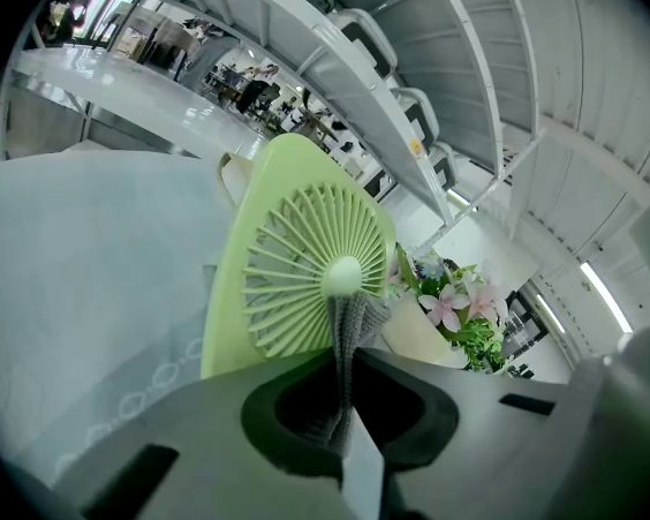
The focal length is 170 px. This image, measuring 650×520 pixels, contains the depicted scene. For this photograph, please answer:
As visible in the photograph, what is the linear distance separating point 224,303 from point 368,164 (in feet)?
12.762

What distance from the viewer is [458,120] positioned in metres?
0.639

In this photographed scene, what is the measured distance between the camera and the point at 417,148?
476 mm

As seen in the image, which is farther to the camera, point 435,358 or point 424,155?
point 424,155

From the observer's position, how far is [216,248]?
164 millimetres

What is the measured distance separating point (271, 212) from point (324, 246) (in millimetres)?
34

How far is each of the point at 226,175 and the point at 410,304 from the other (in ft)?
1.152

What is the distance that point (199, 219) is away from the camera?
0.170m

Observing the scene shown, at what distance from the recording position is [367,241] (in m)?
0.126

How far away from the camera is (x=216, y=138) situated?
1.239 feet

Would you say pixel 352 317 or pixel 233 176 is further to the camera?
pixel 233 176

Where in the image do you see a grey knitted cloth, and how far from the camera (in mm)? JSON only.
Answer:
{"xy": [350, 328], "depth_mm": 95}

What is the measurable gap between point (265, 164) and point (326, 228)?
0.044 m

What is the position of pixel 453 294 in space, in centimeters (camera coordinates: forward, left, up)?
(20.4, -18.0, -4.9)

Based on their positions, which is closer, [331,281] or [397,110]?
[331,281]

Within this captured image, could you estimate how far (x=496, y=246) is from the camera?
3.123 m

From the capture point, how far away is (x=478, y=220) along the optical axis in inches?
138.34

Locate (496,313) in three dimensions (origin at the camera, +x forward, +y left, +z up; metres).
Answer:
(0.160, -0.221, -0.070)
